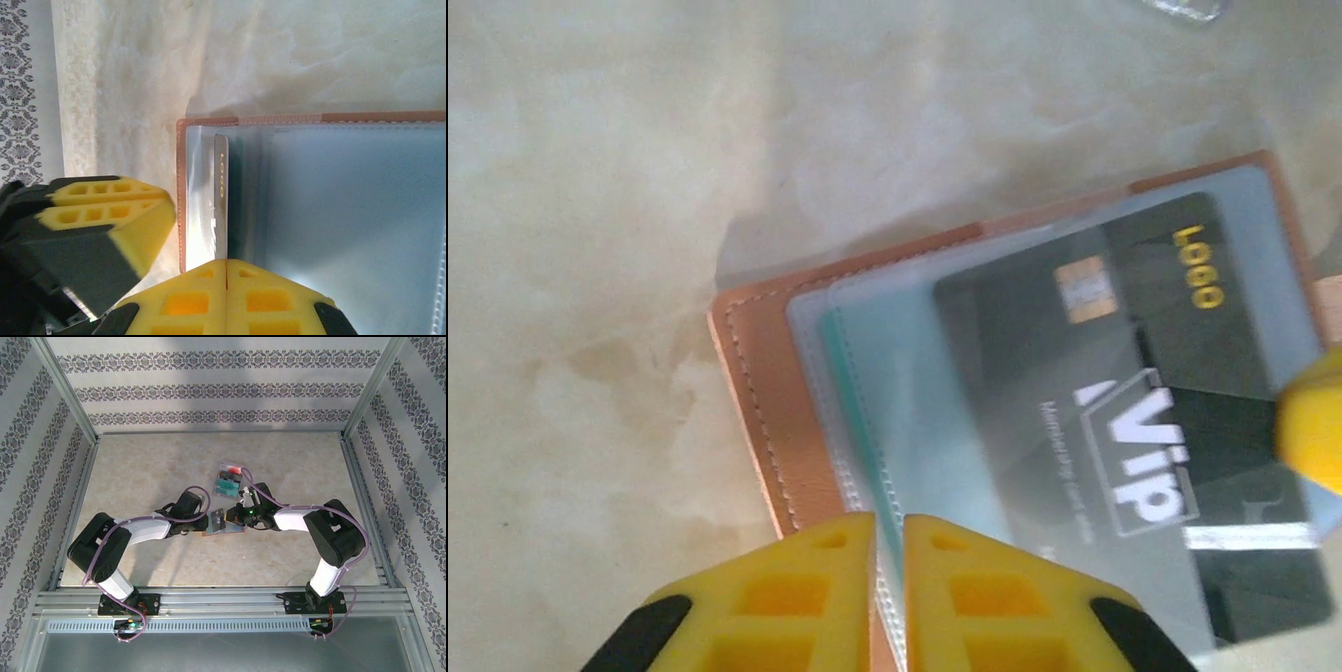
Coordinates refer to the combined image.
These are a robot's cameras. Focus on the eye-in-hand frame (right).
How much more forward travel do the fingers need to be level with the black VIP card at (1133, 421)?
1.6 cm
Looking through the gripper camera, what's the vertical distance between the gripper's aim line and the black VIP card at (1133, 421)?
1.4 cm up
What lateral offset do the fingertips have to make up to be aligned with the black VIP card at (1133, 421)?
4.5 cm right
